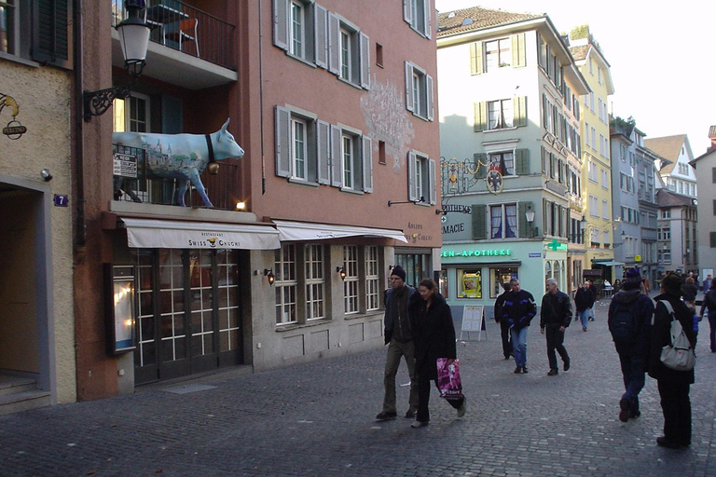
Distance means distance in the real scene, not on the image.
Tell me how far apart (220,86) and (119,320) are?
569cm

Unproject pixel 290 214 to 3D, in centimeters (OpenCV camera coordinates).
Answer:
(-145, -51, 1565)

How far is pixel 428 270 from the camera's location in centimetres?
2388

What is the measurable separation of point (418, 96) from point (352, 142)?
5123mm

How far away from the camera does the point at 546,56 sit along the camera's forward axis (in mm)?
39188

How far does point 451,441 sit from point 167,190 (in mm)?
8198

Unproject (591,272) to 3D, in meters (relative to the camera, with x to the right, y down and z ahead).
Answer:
(15.04, 2.19, 46.97)

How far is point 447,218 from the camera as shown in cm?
3806

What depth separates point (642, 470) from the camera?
6.47m

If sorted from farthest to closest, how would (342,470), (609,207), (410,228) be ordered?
(609,207)
(410,228)
(342,470)

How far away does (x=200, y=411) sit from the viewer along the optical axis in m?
9.92

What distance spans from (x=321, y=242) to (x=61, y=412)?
27.6 feet

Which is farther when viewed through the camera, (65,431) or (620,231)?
(620,231)

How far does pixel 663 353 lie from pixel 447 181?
30590 millimetres

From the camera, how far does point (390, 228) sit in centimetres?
2069

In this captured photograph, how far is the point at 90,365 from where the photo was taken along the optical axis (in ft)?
34.4

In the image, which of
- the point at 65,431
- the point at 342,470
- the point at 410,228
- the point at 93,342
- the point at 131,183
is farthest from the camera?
the point at 410,228

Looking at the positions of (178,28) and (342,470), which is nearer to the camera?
(342,470)

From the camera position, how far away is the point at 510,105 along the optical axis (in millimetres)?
37562

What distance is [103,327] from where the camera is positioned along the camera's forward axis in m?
10.7

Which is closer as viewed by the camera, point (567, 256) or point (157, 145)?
point (157, 145)

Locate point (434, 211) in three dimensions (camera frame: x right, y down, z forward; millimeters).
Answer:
(2501, -894, 23719)

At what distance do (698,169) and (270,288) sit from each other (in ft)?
221
